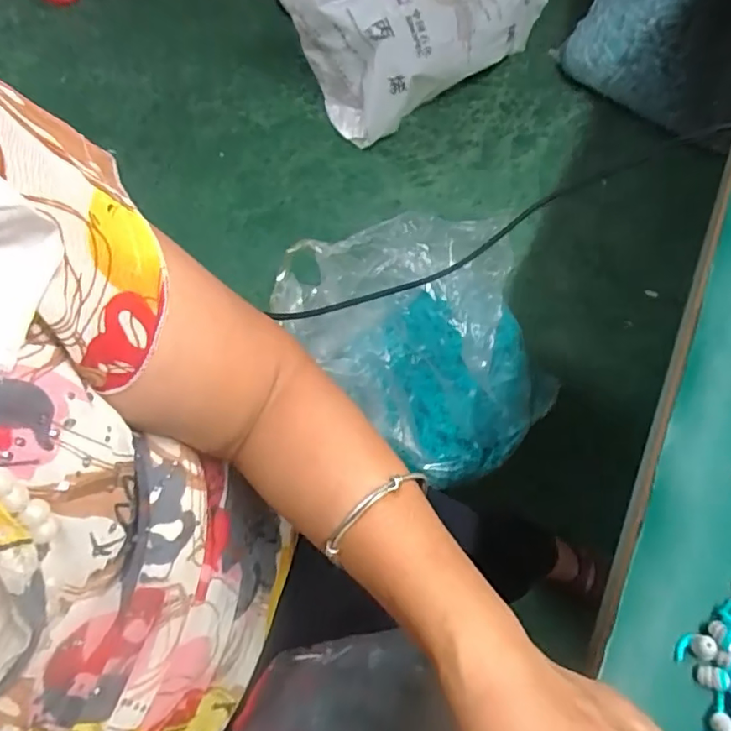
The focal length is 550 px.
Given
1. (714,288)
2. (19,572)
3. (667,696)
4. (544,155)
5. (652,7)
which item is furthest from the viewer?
(544,155)

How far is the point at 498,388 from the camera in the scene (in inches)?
35.13

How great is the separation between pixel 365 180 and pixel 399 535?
3.836ft

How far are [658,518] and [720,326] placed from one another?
0.463 ft

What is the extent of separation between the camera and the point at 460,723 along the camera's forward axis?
249 millimetres

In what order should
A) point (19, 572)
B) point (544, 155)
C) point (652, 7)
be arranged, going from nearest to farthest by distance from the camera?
point (19, 572)
point (652, 7)
point (544, 155)

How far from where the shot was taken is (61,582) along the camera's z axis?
0.23 meters

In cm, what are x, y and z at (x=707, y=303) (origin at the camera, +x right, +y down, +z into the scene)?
(23.7, -4.3, 36.1)

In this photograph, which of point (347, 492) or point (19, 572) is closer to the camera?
point (19, 572)

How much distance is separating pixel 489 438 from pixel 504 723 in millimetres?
652

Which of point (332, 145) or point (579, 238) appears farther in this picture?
point (332, 145)

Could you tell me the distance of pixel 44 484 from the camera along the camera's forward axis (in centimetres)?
21.1

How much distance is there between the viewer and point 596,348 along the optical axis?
1.20m

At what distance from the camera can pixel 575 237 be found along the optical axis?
3.869ft

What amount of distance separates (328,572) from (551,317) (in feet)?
2.60

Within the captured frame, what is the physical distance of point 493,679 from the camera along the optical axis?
0.822 feet

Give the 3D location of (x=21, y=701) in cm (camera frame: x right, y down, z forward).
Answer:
(-12.7, 12.5, 23.1)

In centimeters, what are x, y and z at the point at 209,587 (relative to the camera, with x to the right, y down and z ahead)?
(-8.8, 12.7, 34.0)

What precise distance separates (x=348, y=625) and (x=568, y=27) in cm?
148.1

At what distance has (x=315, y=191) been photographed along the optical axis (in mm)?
1396

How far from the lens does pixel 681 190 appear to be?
49.57 inches

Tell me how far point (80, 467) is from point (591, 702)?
243mm

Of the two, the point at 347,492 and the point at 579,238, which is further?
the point at 579,238
